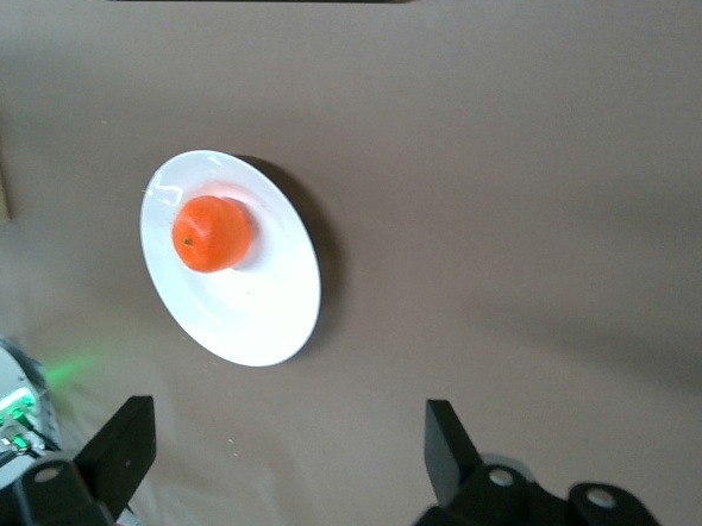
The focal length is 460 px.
How big a vertical shift, in the gripper's own frame, aims the gripper at the orange?
A. up by 1.8 inches
B. down by 1.8 inches
A. up by 1.8 inches
Which way to the orange from the tool tip, left or right?
A. left
B. right
A. left
After going 20 inches forward, am I still short of the orange?
A. Yes
B. No
B. No
Do we move right or left to line up with the white plate at (x=251, y=312)?
A. right
B. left
B. left
